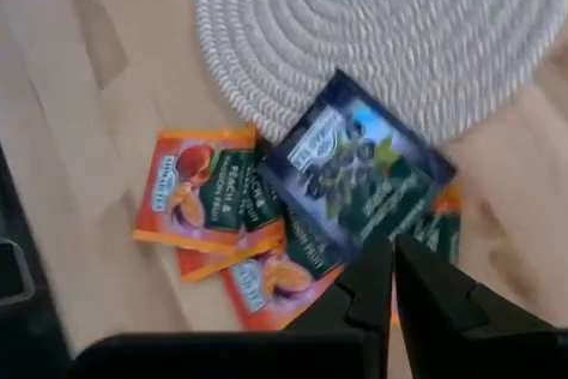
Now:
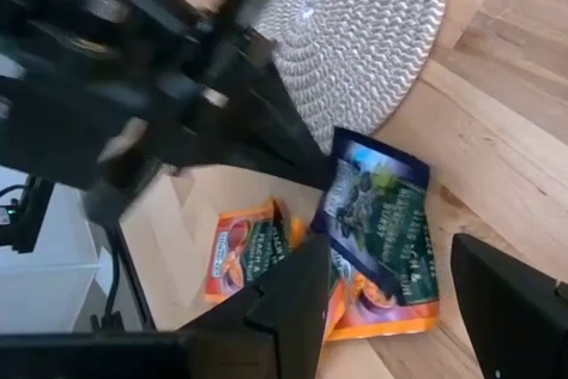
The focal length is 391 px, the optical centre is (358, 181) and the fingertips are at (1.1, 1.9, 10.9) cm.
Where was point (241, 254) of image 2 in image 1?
[201, 188]
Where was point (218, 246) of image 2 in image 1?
[161, 173]
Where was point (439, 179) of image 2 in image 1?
[483, 194]
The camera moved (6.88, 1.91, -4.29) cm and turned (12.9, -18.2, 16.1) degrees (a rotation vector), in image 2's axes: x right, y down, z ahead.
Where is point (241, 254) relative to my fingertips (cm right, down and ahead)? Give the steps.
Same point in image 1: (201, 188)
Lens distortion: small
Corrected for the turn = (201, 188) rotated by (-12.9, 18.2, -16.1) degrees = (348, 299)
Parallax in x = 348 − 241 = 107 px
Pixels from centre = 348 − 358 = -10 px
Depth = (focal length × move right − pixels from centre × move ahead) / parallax = (391 × 6.88 − (-10) × (-4.29)) / 107 = (2690.08 − 42.9) / 107 = 2647.18 / 107 = 24.7 cm
Right of the camera = (x − centre x) × depth / focal length = (241 − 358) × 24.7 / 391 = -7.4 cm
Down from the camera = (y − centre y) × depth / focal length = (254 − 181) × 24.7 / 391 = 4.6 cm
Offset = (right, down, depth) − fingertips = (-7.4, 4.6, 24.7) − (1.1, 1.9, 10.9) = (-8.5, 2.7, 13.8) cm
Is that point where the fingertips would close? no
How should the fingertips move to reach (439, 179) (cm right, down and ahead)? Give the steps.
Same point in image 1: (483, 194)
Lens distortion: small
Corrected for the turn = (483, 194) rotated by (-12.9, 18.2, -16.1) degrees = (658, 231)
Parallax in x = 658 − 439 = 219 px
Pixels from centre = 658 − 358 = 300 px
Depth = (focal length × move right − pixels from centre × move ahead) / parallax = (391 × 6.88 − 300 × (-4.29)) / 219 = (2690.08 − (-1287)) / 219 = 3977.08 / 219 = 18.2 cm
Right of the camera = (x − centre x) × depth / focal length = (439 − 358) × 18.2 / 391 = 3.8 cm
Down from the camera = (y − centre y) × depth / focal length = (179 − 181) × 18.2 / 391 = -0.1 cm
Offset = (right, down, depth) − fingertips = (3.8, -0.1, 18.2) − (1.1, 1.9, 10.9) = (2.7, -2.0, 7.3) cm
Is that point where the fingertips would close? no
